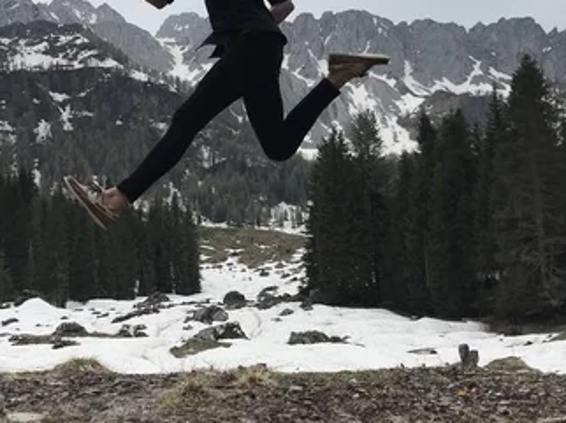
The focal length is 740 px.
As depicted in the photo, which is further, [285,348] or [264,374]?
[285,348]

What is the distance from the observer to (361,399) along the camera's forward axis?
4789 mm

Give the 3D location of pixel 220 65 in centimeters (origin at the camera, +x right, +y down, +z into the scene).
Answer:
(-33, -76, 380)

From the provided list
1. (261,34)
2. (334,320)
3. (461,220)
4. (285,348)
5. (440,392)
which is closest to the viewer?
(261,34)

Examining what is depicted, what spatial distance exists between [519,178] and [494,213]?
6.92 feet

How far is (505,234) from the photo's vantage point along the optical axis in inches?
1421

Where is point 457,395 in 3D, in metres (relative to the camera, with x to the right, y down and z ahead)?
(1.15, 1.21, 5.00)

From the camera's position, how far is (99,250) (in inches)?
2821

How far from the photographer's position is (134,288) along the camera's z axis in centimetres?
7621

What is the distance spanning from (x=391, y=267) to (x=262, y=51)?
42.6 meters

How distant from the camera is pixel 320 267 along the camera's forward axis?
47.1 metres

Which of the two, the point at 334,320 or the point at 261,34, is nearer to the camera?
the point at 261,34

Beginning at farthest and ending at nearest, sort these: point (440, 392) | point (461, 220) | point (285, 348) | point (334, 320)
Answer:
point (461, 220) → point (334, 320) → point (285, 348) → point (440, 392)

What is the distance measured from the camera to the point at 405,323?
115 feet

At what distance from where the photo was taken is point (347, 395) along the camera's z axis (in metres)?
4.89

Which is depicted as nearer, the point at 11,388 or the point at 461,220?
the point at 11,388

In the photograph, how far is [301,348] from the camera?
586 inches

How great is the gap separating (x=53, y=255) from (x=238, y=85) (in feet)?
216

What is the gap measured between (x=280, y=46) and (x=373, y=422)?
2.16 m

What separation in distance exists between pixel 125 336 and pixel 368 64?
2191 centimetres

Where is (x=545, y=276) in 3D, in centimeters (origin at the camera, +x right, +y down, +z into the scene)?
(1197, 293, 3465)

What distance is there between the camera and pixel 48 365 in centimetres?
1156

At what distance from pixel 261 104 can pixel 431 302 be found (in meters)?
39.5
